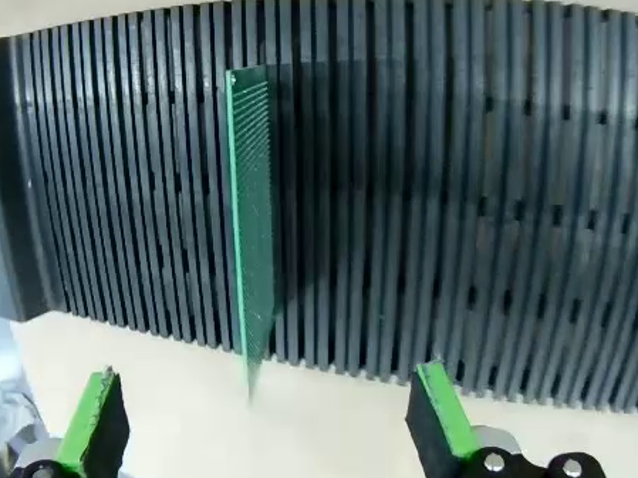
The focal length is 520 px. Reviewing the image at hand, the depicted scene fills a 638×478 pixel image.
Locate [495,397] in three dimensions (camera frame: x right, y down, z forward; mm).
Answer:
(89, 78, 239)

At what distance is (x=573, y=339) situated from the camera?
0.705 feet

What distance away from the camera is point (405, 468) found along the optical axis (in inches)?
11.19

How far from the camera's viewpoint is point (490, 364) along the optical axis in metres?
0.233

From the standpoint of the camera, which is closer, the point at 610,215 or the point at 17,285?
the point at 610,215

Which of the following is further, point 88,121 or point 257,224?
point 88,121

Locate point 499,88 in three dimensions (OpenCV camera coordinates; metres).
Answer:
(0.073, -0.059, 0.192)

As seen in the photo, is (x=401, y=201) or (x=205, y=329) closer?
(x=401, y=201)

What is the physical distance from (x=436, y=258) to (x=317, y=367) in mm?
93

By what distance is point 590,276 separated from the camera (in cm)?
20.3

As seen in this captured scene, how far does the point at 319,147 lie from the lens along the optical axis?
222mm

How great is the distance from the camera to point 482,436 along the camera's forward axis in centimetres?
11.4

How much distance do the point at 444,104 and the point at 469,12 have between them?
0.040 metres

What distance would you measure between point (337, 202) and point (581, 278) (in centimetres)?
11.5

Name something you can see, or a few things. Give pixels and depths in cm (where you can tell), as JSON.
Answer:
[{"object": "slotted rack", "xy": [498, 171], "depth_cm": 20.3}, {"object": "PCB", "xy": [250, 214]}]

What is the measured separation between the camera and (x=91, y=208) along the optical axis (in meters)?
0.269

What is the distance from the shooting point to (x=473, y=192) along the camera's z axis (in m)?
0.208

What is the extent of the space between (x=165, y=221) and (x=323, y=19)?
129mm
